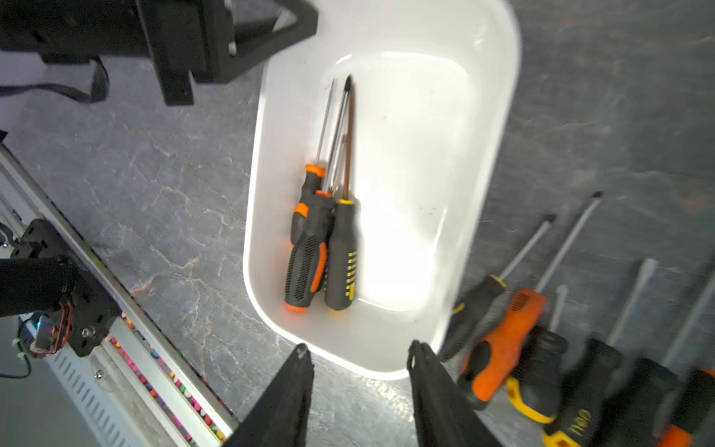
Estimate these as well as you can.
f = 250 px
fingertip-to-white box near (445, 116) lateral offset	6.8 cm to the right
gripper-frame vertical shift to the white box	6.6 cm up
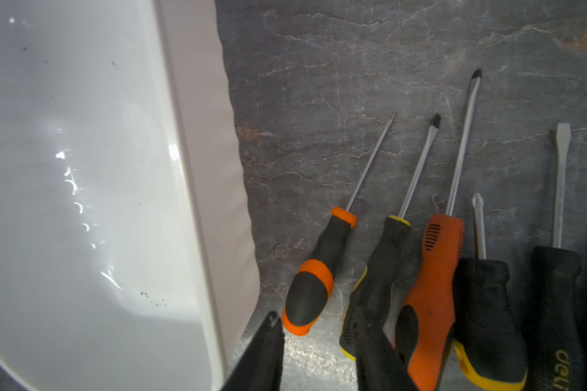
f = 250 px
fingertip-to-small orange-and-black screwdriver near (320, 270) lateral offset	0.2 cm to the right
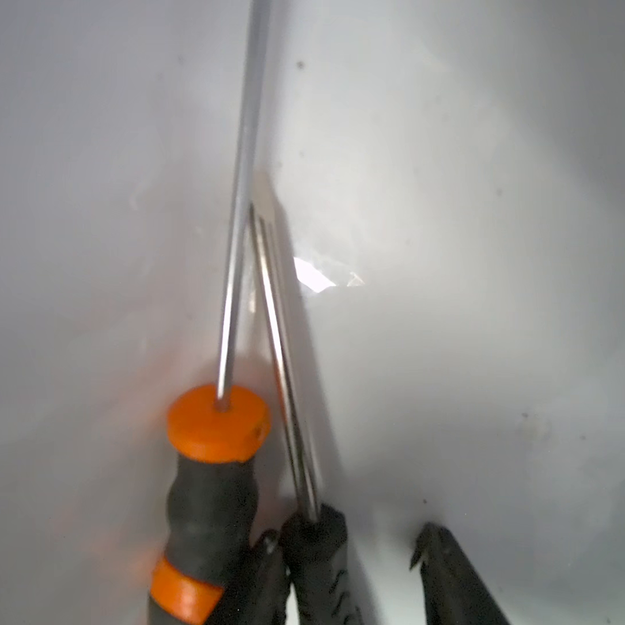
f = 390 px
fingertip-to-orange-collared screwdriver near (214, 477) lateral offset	3.1 cm to the left
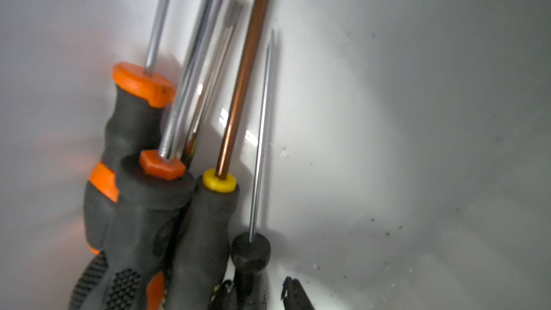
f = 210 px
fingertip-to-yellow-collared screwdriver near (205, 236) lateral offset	2.2 cm to the left
